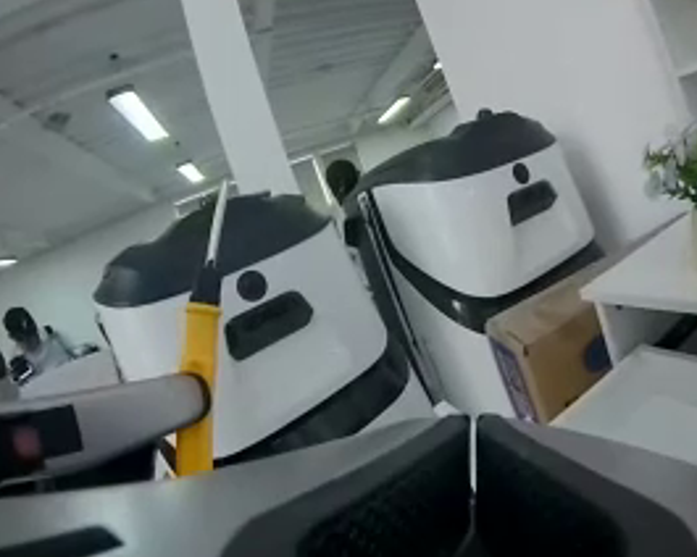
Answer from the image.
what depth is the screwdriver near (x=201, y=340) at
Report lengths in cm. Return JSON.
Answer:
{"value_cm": 21}
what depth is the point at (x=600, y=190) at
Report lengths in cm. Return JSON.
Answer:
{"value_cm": 101}
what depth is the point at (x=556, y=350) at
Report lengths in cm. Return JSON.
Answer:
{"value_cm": 59}
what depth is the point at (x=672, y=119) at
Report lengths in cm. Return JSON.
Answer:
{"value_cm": 68}
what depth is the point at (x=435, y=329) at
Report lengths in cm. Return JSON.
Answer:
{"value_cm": 99}
